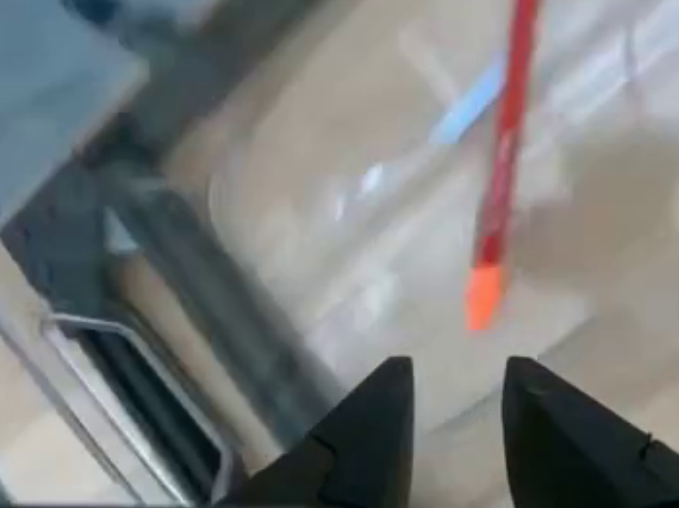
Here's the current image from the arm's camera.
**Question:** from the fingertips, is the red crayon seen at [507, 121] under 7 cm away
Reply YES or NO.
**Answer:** NO

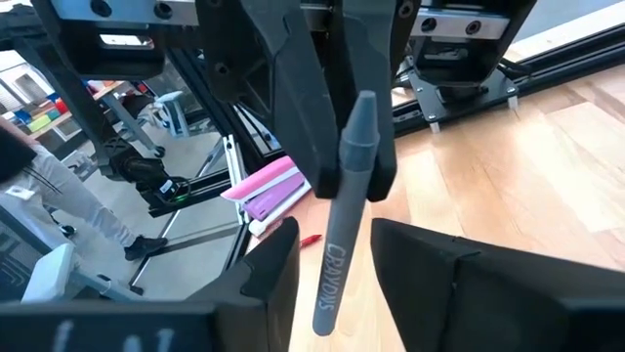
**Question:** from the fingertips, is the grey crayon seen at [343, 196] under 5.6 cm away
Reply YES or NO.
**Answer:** YES

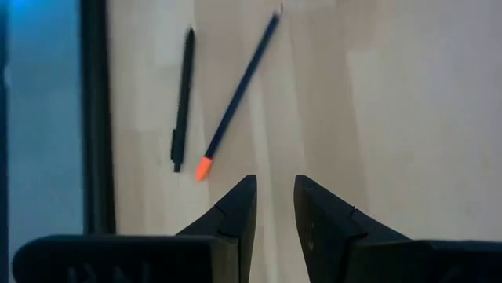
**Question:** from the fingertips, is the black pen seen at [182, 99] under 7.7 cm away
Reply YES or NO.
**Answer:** NO

